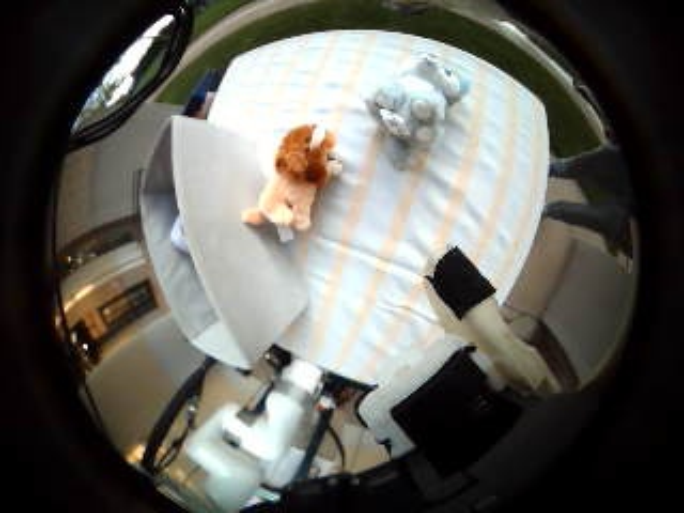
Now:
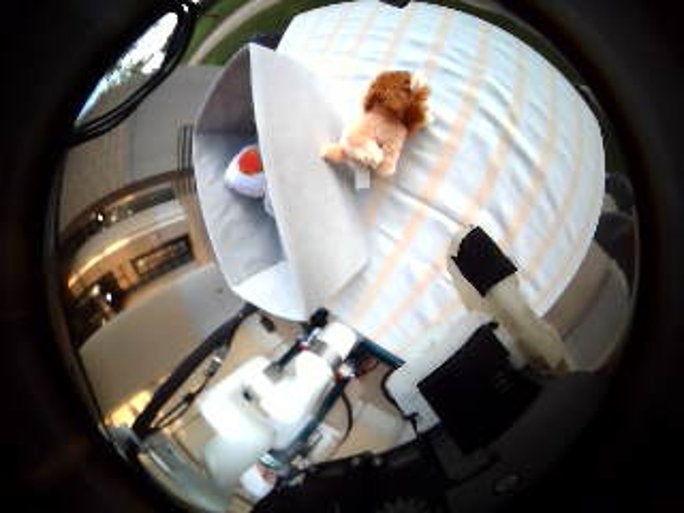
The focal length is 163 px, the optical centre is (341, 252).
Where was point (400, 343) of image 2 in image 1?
[360, 370]
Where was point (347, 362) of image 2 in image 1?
[324, 394]
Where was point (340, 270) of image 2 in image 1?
[278, 318]
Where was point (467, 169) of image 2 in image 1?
[379, 208]
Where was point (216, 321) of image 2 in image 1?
[186, 372]
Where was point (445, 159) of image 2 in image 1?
[357, 202]
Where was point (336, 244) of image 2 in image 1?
[267, 297]
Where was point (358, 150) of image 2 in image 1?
[269, 215]
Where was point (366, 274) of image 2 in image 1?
[309, 314]
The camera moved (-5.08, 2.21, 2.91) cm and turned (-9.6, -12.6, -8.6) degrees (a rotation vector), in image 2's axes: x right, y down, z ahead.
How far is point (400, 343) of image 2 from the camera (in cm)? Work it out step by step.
Same point in image 1: (360, 370)
Lens distortion: too large to triangulate
Depth ≈ 31.8 cm
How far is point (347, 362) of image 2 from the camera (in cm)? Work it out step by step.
Same point in image 1: (324, 394)
Lens distortion: too large to triangulate
Depth ≈ 68.8 cm
